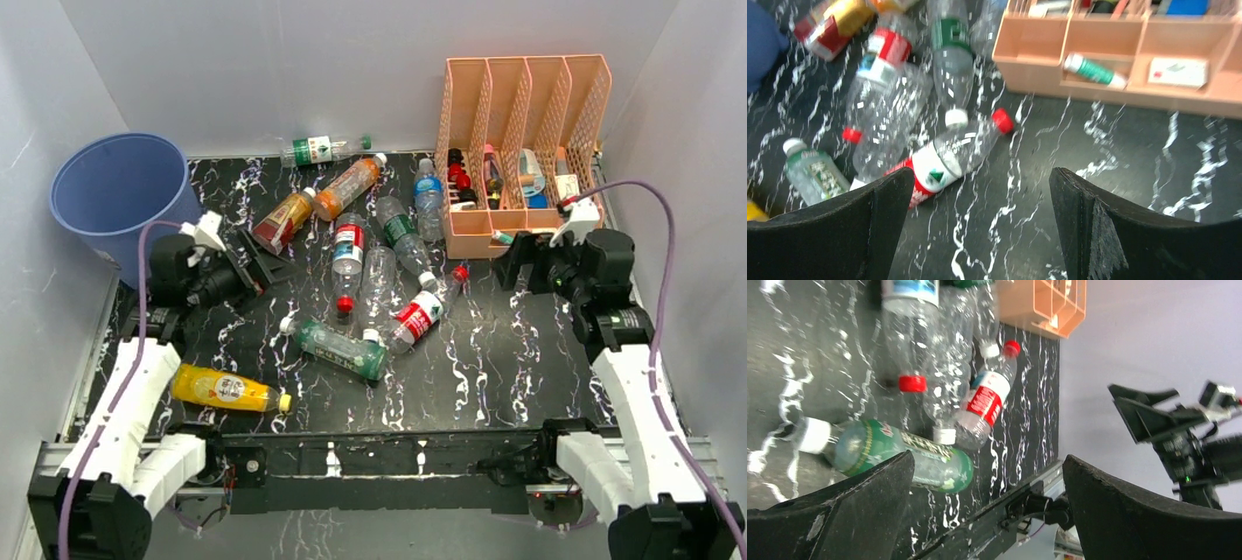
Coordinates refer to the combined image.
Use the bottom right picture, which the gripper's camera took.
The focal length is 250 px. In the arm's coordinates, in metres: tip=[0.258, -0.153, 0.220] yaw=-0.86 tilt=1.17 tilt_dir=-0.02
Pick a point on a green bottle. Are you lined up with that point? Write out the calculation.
Green bottle: pixel (883, 442)
Going straight down, the gripper lands at: (844, 431)
Offset right in the picture ≈ 0.025 m
Offset up in the picture ≈ -0.012 m
Picture right, in the arm's axes = (cos(yaw), sin(yaw)) = (cos(-0.86), sin(-0.86)) = (0.652, -0.758)
Picture up, in the arm's axes = (-sin(yaw), cos(yaw)) = (0.758, 0.652)
Move = offset right × picture right + offset up × picture up = 0.025 × (0.652, -0.758) + (-0.012) × (0.758, 0.652) = (0.007, -0.027) m
Target = tip + move = (0.258, -0.153) + (0.007, -0.027) = (0.265, -0.180) m
Length of the move = √(0.007² + (-0.027)²) = 0.028 m
Lined up (within 0.02 m)? 0.028 ≥ 0.02, so no
